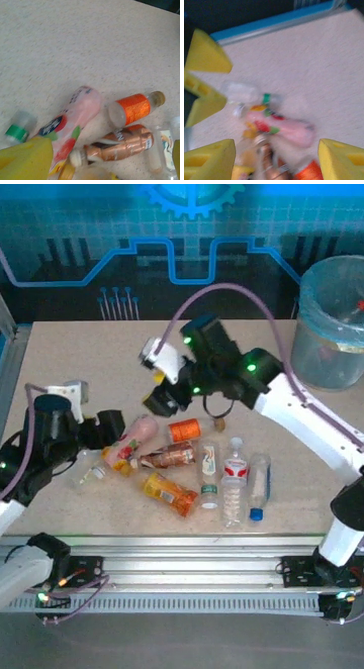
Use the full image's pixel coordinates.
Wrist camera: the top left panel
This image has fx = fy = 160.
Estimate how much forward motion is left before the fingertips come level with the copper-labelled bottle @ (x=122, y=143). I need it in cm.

15.7 cm.

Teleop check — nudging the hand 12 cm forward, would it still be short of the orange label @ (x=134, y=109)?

Yep.

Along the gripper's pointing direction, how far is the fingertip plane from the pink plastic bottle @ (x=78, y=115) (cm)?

16.6 cm.

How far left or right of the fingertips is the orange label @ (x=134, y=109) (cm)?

4.5 cm to the right.

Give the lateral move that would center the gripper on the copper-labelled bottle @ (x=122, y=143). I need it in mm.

20 mm to the right.

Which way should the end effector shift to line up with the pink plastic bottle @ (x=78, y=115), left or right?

Left.

